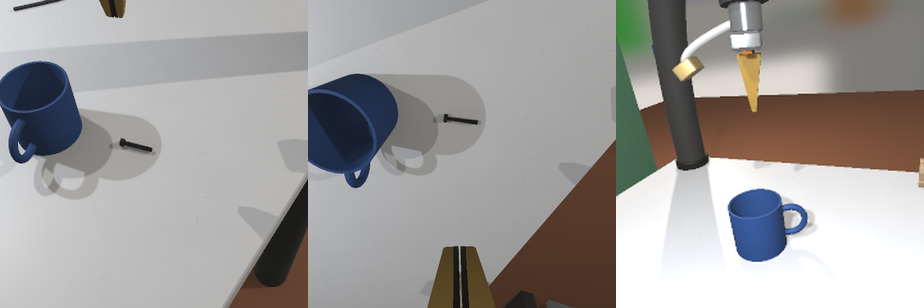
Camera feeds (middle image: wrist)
the bolt near (459, 120) z-depth = 0.267 m
pixel (574, 197)–pixel (529, 34) distance = 1.292 m
lens-to-pixel (419, 57) distance = 0.240 m
range the bolt near (459, 120) to the mug near (342, 125) = 0.146 m
estimated depth of pixel (574, 197) = 1.329 m
